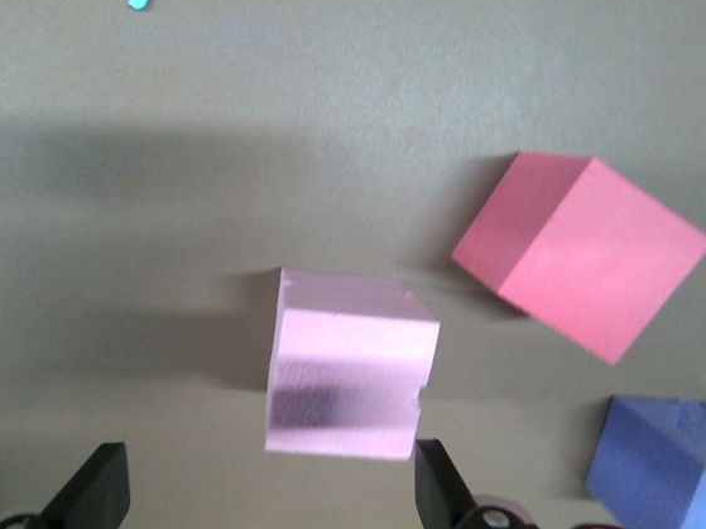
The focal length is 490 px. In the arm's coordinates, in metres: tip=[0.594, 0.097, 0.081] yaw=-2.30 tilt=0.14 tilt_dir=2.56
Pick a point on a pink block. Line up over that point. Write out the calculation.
Pink block: pixel (575, 245)
Going straight down, the gripper lands at: (274, 410)
Gap right in the image ≈ 0.114 m
Gap up in the image ≈ 0.060 m
Image right, in the arm's axes = (cos(yaw), sin(yaw)) = (cos(-2.30), sin(-2.30)) = (-0.666, -0.746)
Image up, in the arm's axes = (-sin(yaw), cos(yaw)) = (0.746, -0.666)
Move = gap right · image right + gap up · image up = 0.114 · (-0.666, -0.746) + 0.060 · (0.746, -0.666) = (-0.031, -0.125) m
Target = tip + move = (0.594, 0.097) + (-0.031, -0.125) = (0.563, -0.028) m
Length of the move = √((-0.031)² + (-0.125)²) = 0.129 m
Lined up already (within 0.02 m)? 0.129 ≥ 0.02, so no
